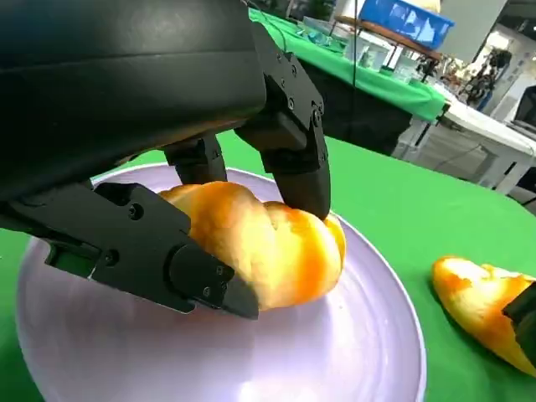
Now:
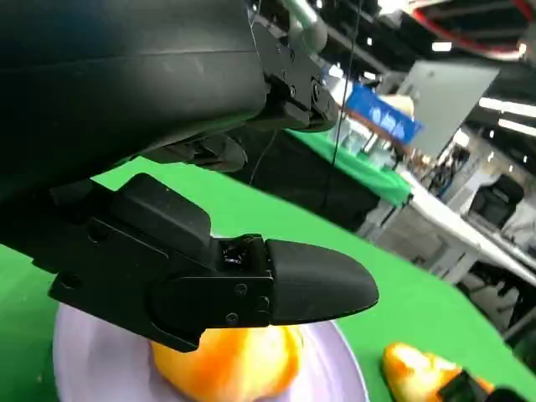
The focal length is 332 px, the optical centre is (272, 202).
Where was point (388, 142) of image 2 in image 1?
[415, 53]
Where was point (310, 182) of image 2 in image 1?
[332, 111]
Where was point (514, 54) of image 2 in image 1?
out of view
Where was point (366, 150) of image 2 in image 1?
[390, 66]
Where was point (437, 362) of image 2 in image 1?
[497, 272]
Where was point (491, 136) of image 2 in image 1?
[534, 31]
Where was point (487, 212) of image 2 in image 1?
[534, 118]
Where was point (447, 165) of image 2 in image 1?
[485, 74]
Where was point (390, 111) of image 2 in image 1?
[414, 10]
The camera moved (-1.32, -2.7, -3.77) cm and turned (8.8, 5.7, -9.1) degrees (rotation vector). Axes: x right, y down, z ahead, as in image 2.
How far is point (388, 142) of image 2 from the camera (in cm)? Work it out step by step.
Match in image 1: (415, 53)
Lens distortion: small
With the camera's turn undone = (415, 53) rotated by (-8.8, -5.7, 9.1) degrees = (387, 134)
Shift in y = 134 − 142 = -8 px, too small to triangulate
Estimated depth ≈ 98.8 cm
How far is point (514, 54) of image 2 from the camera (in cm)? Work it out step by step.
Match in image 1: out of view, so can't triangulate
Estimated depth ≈ 464.2 cm
